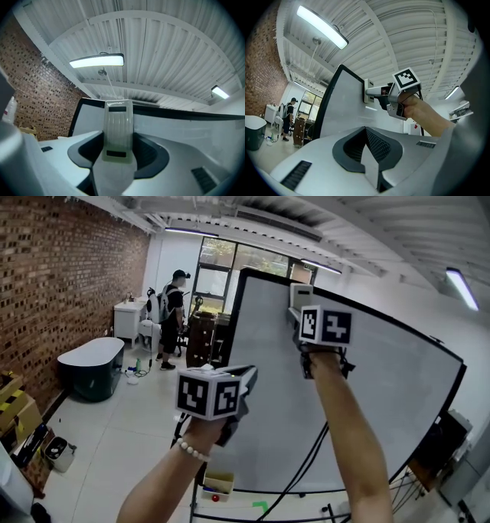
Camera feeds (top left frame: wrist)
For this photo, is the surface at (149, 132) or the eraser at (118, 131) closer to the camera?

the eraser at (118, 131)

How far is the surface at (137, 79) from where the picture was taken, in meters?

1.826m

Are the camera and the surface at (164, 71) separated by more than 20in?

yes

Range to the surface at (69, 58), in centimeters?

130.6cm

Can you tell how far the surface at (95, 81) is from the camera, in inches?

86.0in

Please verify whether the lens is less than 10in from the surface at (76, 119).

yes

